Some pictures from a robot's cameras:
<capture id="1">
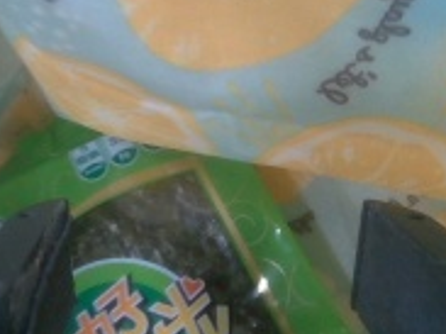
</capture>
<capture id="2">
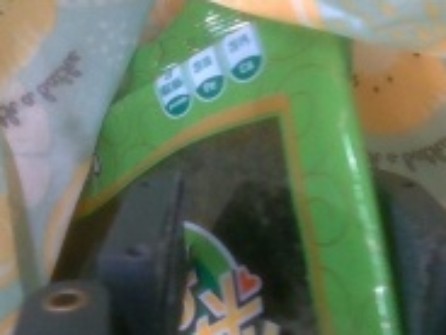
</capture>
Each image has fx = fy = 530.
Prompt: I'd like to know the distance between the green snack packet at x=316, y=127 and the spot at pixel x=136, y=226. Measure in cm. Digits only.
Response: 3.4

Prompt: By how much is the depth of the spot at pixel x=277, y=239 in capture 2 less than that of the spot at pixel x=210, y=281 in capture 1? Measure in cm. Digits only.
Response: 4.7

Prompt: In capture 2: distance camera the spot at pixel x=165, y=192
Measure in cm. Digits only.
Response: 9.4

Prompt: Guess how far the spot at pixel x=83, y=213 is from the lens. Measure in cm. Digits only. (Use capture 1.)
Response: 14.5

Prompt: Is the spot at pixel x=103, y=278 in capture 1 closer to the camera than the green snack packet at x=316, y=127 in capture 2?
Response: No

